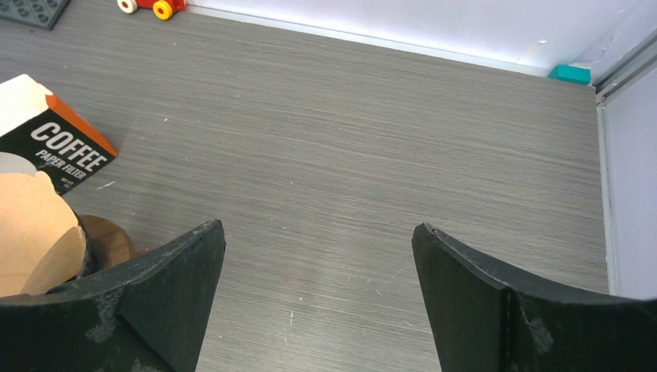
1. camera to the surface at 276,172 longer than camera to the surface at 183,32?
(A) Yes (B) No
(B) No
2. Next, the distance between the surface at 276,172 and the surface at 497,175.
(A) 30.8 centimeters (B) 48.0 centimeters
(A) 30.8 centimeters
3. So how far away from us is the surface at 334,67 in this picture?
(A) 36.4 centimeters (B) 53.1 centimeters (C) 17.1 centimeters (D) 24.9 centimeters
(B) 53.1 centimeters
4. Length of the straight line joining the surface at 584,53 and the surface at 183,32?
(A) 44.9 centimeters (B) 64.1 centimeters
(B) 64.1 centimeters
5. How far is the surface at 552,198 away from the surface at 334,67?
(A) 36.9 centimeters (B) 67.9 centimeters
(A) 36.9 centimeters
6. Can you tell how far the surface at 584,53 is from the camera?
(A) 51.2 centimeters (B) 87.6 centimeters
(A) 51.2 centimeters
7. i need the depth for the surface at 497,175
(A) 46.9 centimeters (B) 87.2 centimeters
(A) 46.9 centimeters
